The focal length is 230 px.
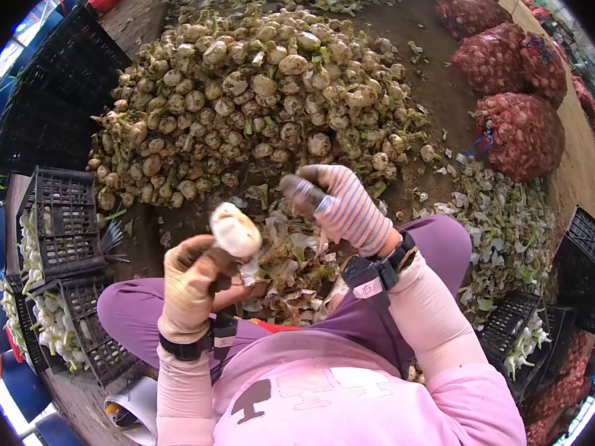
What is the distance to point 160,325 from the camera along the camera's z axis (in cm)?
20.8

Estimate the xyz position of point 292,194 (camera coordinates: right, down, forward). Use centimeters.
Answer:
(-0.5, -2.9, 22.7)

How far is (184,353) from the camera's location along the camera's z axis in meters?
0.214

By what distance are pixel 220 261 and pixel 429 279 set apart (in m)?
0.236

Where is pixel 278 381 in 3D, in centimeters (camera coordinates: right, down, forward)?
(-2.3, 18.7, 22.3)

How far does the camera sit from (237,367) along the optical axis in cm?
28.7

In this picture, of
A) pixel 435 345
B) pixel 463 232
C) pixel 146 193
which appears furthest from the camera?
pixel 146 193

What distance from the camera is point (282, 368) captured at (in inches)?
9.99

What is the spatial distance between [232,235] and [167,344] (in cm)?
15.8

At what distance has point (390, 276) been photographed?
8.79 inches

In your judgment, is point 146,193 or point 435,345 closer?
point 435,345

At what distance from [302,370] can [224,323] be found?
0.374ft

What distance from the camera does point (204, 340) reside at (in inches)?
9.43

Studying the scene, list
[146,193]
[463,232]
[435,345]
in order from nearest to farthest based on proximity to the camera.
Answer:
[435,345] < [463,232] < [146,193]

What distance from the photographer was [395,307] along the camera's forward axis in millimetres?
250

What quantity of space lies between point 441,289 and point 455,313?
0.139ft

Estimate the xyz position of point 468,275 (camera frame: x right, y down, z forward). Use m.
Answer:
(0.625, 0.186, 0.650)

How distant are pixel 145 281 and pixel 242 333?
210mm

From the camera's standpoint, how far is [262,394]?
0.642 feet

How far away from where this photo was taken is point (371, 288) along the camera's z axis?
219 mm

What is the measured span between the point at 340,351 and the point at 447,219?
242mm

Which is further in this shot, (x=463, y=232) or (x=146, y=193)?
(x=146, y=193)
